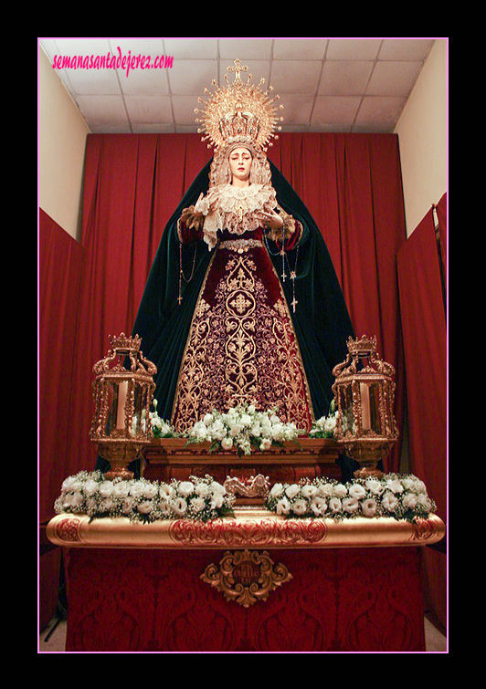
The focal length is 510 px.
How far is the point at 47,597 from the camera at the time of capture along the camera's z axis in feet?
11.3

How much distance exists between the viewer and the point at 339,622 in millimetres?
2074

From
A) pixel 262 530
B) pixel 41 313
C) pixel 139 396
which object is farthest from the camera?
pixel 41 313

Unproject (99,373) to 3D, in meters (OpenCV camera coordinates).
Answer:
(-0.70, 0.14, 2.46)

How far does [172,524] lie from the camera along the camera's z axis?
2.07m

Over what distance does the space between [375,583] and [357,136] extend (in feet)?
13.1

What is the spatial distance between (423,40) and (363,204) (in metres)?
1.31

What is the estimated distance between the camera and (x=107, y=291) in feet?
14.4

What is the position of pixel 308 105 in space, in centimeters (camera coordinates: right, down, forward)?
(57, -209, 444)

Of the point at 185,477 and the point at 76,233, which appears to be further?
the point at 76,233

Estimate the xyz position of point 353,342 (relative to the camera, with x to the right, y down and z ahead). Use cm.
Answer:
(58, -1, 265)

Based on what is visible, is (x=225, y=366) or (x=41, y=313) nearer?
(x=225, y=366)

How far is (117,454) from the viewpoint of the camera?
7.71 feet

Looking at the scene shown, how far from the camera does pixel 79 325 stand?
4.29 meters

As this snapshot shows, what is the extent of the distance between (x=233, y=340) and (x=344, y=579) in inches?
54.2

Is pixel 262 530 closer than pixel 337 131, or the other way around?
pixel 262 530

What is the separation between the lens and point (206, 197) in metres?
3.16

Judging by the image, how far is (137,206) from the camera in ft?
15.0

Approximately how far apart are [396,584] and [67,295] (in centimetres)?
316

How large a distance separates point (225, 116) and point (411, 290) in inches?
75.6

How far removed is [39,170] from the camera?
12.1 feet

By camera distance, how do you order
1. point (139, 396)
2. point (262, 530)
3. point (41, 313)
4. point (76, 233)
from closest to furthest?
point (262, 530)
point (139, 396)
point (41, 313)
point (76, 233)

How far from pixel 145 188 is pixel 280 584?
363 centimetres
